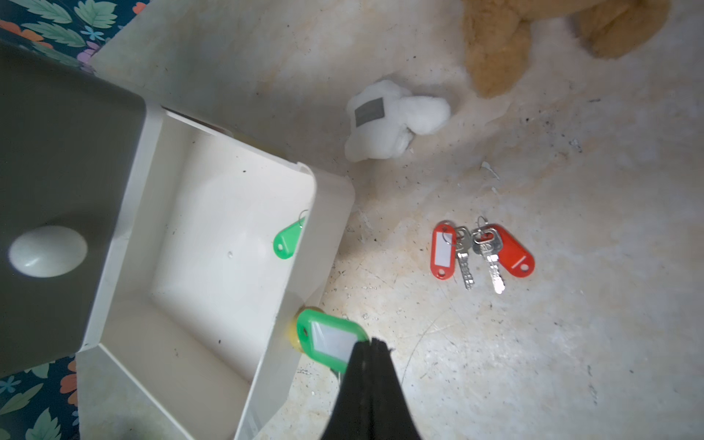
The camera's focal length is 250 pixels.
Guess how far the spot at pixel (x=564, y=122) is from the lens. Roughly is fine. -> about 20 cm
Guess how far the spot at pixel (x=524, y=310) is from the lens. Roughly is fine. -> about 21 cm
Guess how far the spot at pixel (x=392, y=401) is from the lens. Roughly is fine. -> about 6 cm
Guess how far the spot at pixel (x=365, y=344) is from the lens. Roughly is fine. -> about 9 cm
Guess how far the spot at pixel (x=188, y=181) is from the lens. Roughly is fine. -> about 25 cm
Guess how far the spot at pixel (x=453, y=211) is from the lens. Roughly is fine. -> about 23 cm
